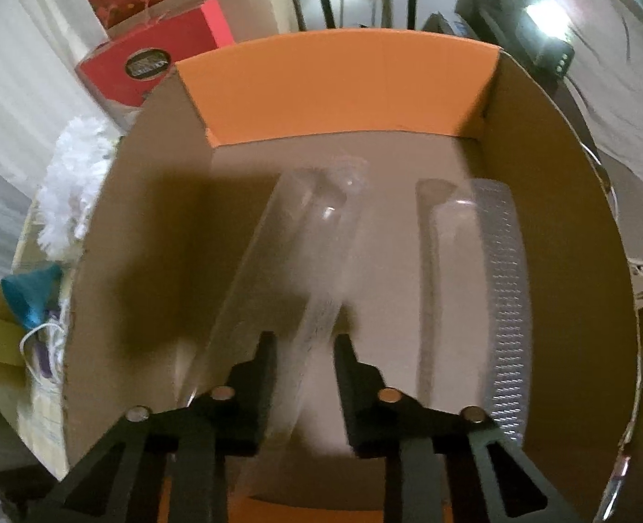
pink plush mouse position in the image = pink plush mouse not found
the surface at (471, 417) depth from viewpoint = 7 cm
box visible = yes
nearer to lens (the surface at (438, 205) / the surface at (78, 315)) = the surface at (78, 315)
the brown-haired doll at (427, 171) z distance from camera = not in view
